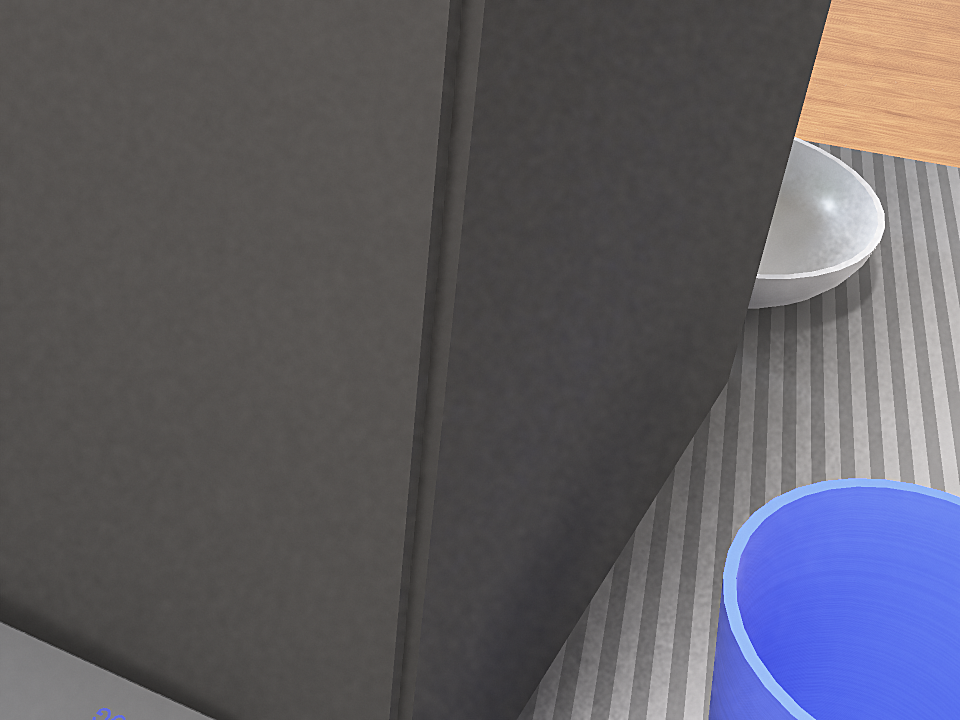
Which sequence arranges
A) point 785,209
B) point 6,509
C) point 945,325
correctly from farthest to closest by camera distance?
1. point 785,209
2. point 945,325
3. point 6,509

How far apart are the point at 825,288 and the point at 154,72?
14.72 inches

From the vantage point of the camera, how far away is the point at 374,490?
9.63 inches

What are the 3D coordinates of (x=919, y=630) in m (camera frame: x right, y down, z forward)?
(0.115, 0.071, 0.347)

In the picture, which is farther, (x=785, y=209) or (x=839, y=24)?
(x=839, y=24)

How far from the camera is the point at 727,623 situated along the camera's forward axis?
0.293 meters

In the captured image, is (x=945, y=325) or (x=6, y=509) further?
(x=945, y=325)

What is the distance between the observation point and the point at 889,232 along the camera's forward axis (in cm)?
62.6

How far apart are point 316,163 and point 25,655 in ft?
0.562

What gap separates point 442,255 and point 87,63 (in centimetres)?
6.9

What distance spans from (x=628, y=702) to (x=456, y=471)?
0.175 metres

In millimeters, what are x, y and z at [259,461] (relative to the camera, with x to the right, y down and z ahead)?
(-43, 20, 256)

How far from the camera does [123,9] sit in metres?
0.212

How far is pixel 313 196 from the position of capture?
0.213 meters

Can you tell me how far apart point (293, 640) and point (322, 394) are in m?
0.072

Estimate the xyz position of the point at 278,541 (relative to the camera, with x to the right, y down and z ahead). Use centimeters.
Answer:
(-4.1, 3.7, 26.7)

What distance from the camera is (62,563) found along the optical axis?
312 mm

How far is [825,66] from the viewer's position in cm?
232.7

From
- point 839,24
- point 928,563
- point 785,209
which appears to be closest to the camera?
point 928,563

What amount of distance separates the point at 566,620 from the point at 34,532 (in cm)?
16.4

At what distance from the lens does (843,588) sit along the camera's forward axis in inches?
13.64

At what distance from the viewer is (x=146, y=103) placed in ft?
0.723

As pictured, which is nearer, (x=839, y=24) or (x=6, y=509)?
(x=6, y=509)
